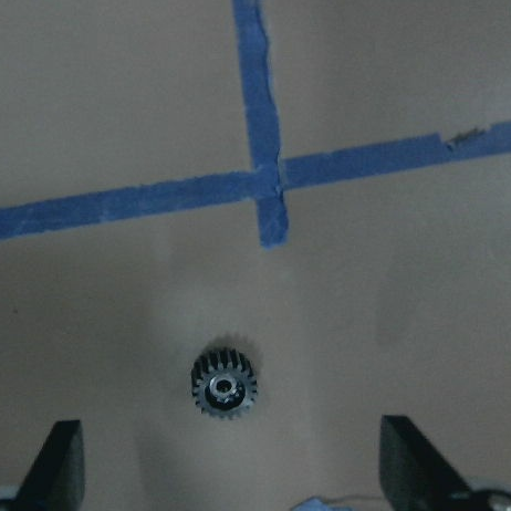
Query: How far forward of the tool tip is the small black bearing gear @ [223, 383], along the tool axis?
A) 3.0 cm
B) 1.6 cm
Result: B
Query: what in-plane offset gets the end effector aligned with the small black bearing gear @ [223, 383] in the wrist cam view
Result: 0.1 cm left, 1.0 cm up
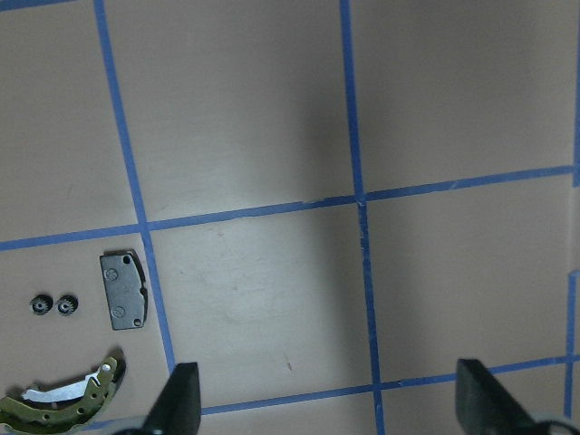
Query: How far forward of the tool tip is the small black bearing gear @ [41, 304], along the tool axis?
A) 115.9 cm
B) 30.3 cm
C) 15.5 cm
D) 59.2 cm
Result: B
